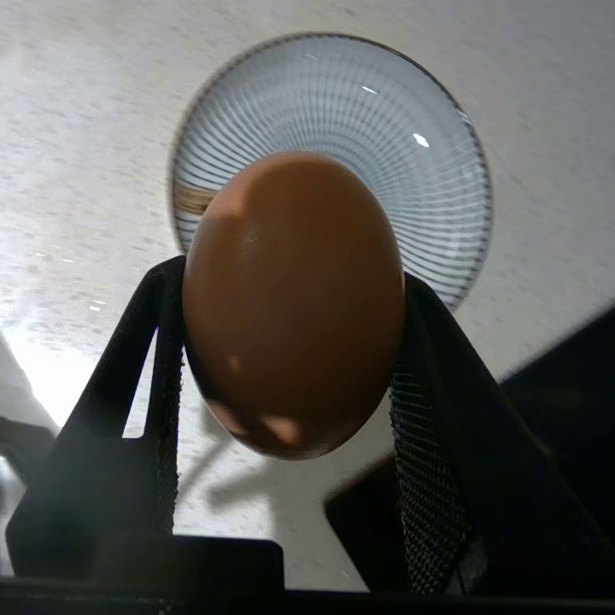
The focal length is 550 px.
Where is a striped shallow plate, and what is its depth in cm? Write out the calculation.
Position in the image: (332, 128)
Edges: (179, 125), (493, 191)
Apparent size = sqrt((493 - 179)**2 + (191 - 125)**2) = 321 px
True size ~ 18.0 cm
Distance = focal length * true size / apparent size = 550 * 18.0 / 321 = 30.8 cm
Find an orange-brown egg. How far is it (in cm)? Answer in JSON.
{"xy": [295, 300], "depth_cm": 8.8}
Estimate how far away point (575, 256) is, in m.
0.355
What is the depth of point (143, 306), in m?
0.102
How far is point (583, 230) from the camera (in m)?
0.358
